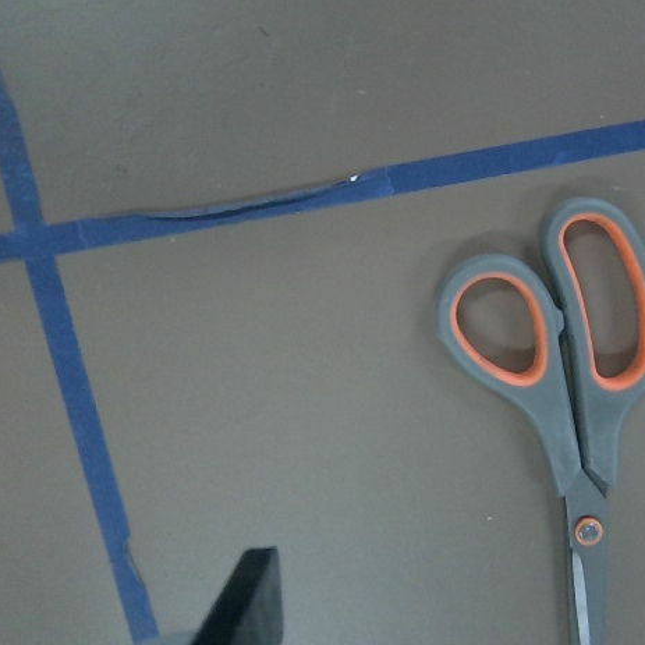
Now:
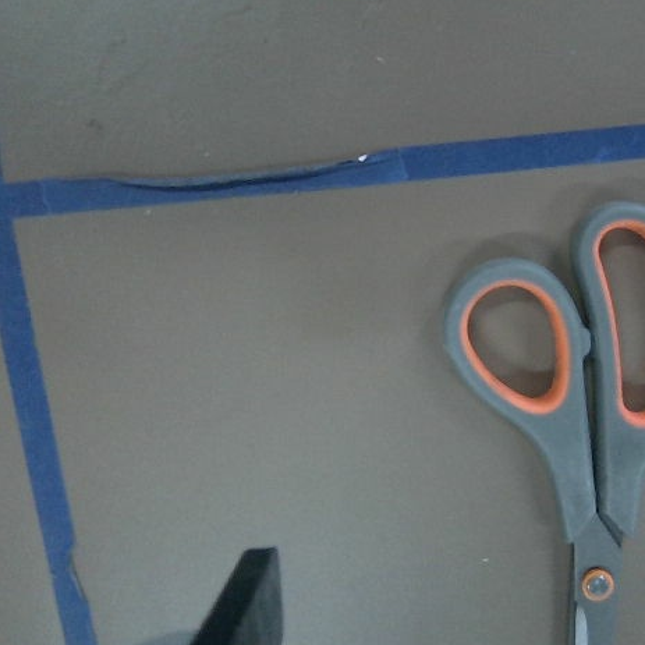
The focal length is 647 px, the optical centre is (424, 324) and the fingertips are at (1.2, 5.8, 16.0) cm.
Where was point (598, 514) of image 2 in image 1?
[583, 469]
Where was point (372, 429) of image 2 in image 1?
[381, 413]
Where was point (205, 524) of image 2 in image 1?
[242, 509]
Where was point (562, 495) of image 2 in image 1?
[550, 455]
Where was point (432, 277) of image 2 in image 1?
[422, 276]
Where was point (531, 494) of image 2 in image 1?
[524, 457]
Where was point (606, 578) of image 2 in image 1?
[596, 525]
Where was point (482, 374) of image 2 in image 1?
[472, 356]
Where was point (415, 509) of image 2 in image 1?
[426, 479]
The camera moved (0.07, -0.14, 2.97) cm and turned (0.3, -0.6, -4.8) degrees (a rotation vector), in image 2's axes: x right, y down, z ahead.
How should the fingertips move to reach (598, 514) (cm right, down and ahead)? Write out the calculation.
Same point in image 1: (583, 469)
Lens distortion: small
Without the rotation = (583, 469) rotated by (-0.3, 0.6, 4.8) degrees = (578, 486)
Shift in y = 486 - 514 = -28 px
Pixels from centre = 486 - 324 = 162 px
Depth = (focal length * move down - pixels from centre * move ahead) / shift = (647 * (-0.14) - 162 * 2.97) / (-28) = (-90.58 - 481.14) / (-28) = -571.72 / (-28) = 20.4 cm
Right of the camera = (x - centre x) * depth / focal length = (598 - 424) * 20.4 / 647 = 5.5 cm
Down from the camera = (y - centre y) * depth / focal length = (514 - 324) * 20.4 / 647 = 6.0 cm
Offset = (right, down, depth) - fingertips = (5.5, 6.0, 20.4) - (1.2, 5.8, 16.0) = (4.3, 0.2, 4.4) cm
If I closed now, would that point be between the fingertips? no
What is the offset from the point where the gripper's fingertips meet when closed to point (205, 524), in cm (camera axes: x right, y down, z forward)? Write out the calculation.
Same point in image 1: (242, 509)
Lens distortion: small
Without the rotation = (242, 509) rotated by (-0.3, 0.6, 4.8) degrees = (234, 497)
Shift in x = 234 - 205 = 29 px
Pixels from centre = 234 - 424 = -190 px
Depth = (focal length * move right - pixels from centre * move ahead) / shift = (647 * 0.07 - (-190) * 2.97) / 29 = (45.29 - (-564.3)) / 29 = 609.59 / 29 = 21.0 cm
Right of the camera = (x - centre x) * depth / focal length = (205 - 424) * 21.0 / 647 = -7.1 cm
Down from the camera = (y - centre y) * depth / focal length = (524 - 324) * 21.0 / 647 = 6.5 cm
Offset = (right, down, depth) - fingertips = (-7.1, 6.5, 21.0) - (1.2, 5.8, 16.0) = (-8.3, 0.7, 5.0) cm
If I closed now, would that point be between the fingertips? no
